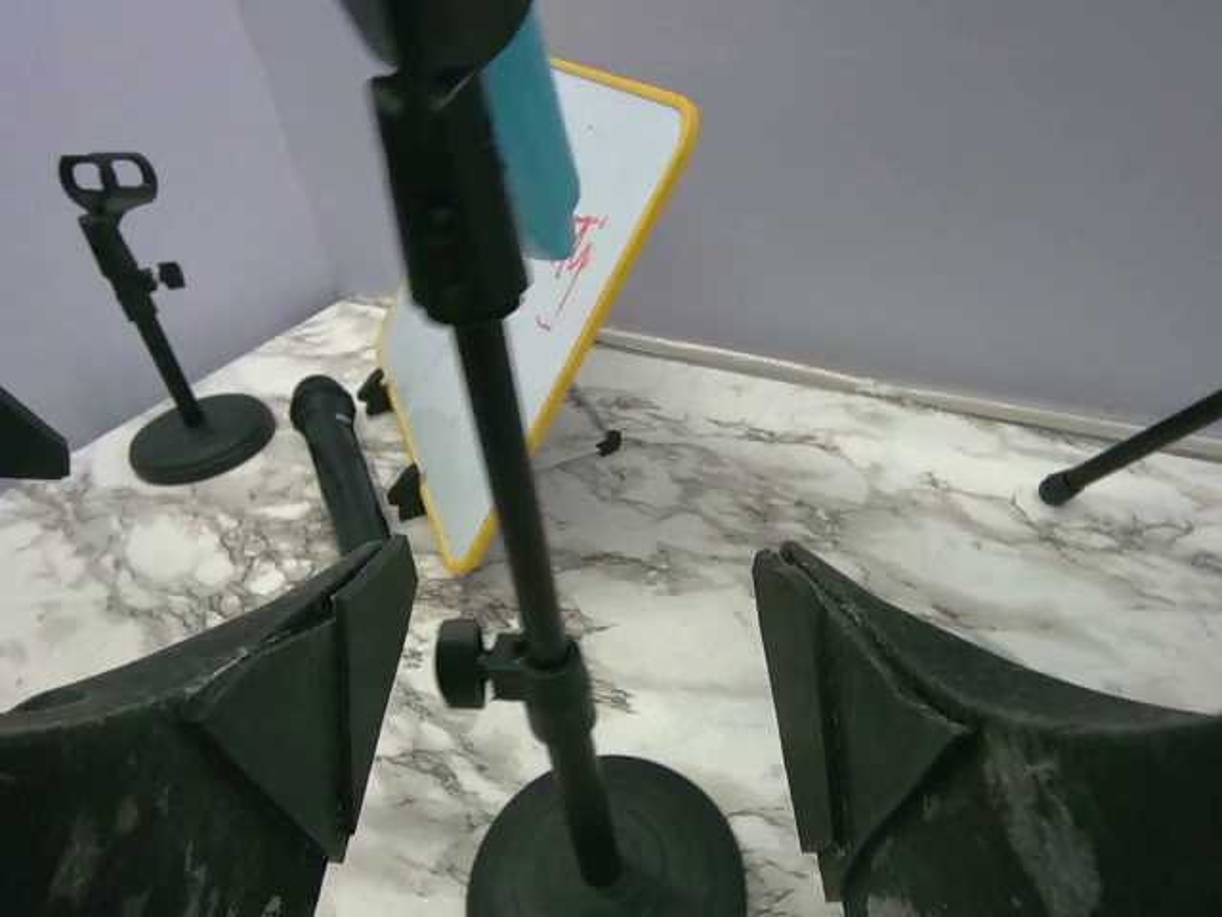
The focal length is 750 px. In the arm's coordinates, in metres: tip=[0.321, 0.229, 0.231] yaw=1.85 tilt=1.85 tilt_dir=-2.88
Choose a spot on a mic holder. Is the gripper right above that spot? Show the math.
Mic holder: pixel (608, 835)
Where the gripper would land: below the image
Error right in the image ≈ -0.014 m
Error up in the image ≈ 0.035 m
Image right, in the arm's axes = (cos(yaw), sin(yaw)) = (cos(1.85), sin(1.85)) = (-0.276, 0.961)
Image up, in the arm's axes = (-sin(yaw), cos(yaw)) = (-0.961, -0.276)
Move = error right × image right + error up × image up = -0.014 × (-0.276, 0.961) + 0.035 × (-0.961, -0.276) = (-0.030, -0.023) m
Target = tip + move = (0.321, 0.229) + (-0.030, -0.023) = (0.291, 0.206) m
Length of the move = √((-0.030)² + (-0.023)²) = 0.038 m
Lined up (within 0.02 m)? 0.038 ≥ 0.02, so no
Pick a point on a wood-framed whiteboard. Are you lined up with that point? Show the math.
Wood-framed whiteboard: pixel (634, 132)
Where the gripper would land: below the image
Error right in the image ≈ 0.016 m
Error up in the image ≈ 0.296 m
Image right, in the arm's axes = (cos(yaw), sin(yaw)) = (cos(1.85), sin(1.85)) = (-0.276, 0.961)
Image up, in the arm's axes = (-sin(yaw), cos(yaw)) = (-0.961, -0.276)
Move = error right × image right + error up × image up = 0.016 × (-0.276, 0.961) + 0.296 × (-0.961, -0.276) = (-0.289, -0.066) m
Target = tip + move = (0.321, 0.229) + (-0.289, -0.066) = (0.032, 0.163) m
Length of the move = √((-0.289)² + (-0.066)²) = 0.296 m
Lined up (within 0.02 m)? 0.296 ≥ 0.02, so no
